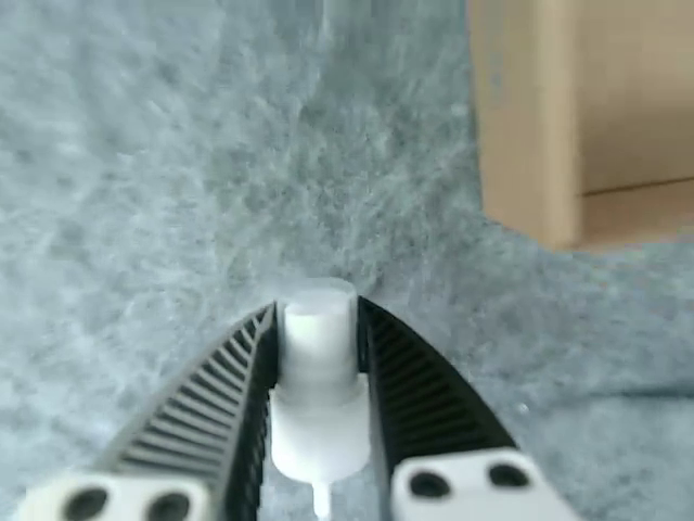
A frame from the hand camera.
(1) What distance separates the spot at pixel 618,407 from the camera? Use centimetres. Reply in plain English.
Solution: Depth: 16.5 centimetres.
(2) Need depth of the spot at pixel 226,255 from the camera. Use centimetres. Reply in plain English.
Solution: 15.8 centimetres from the camera.
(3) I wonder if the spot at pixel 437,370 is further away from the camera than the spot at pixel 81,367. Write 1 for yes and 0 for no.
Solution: 0
